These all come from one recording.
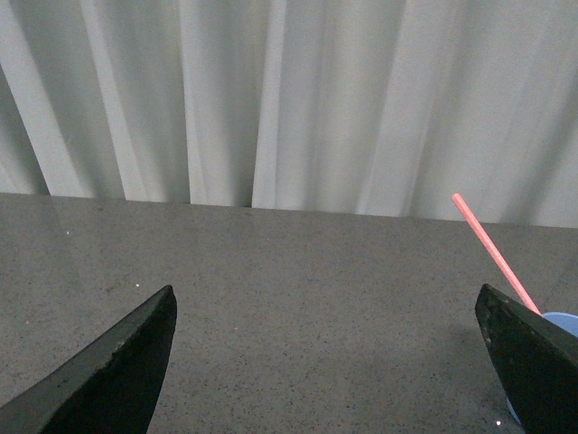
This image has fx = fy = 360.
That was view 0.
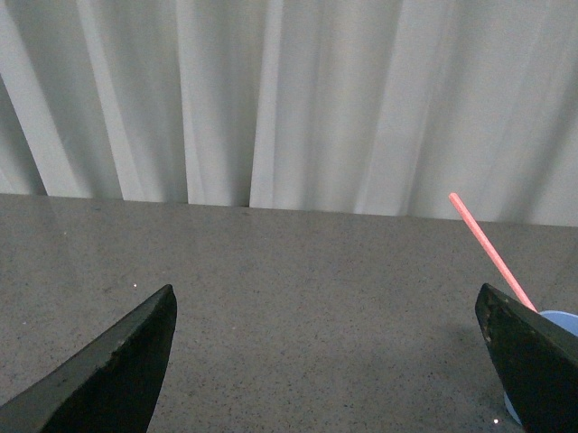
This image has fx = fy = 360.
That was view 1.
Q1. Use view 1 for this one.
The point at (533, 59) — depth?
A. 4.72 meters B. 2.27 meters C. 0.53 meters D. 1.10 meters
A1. C.

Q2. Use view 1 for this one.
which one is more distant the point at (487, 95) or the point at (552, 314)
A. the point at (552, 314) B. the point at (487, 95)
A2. B.

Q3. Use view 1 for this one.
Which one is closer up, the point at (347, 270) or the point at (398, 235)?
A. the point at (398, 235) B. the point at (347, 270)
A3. B.

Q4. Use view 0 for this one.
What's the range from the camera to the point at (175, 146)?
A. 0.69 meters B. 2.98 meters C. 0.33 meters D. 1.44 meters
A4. A.

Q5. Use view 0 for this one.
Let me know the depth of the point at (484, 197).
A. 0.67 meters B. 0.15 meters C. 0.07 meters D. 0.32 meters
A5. A.

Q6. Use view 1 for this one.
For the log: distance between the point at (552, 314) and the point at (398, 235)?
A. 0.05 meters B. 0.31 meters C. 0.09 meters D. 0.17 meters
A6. B.

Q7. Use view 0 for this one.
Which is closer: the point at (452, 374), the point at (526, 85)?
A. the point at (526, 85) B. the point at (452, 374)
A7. B.

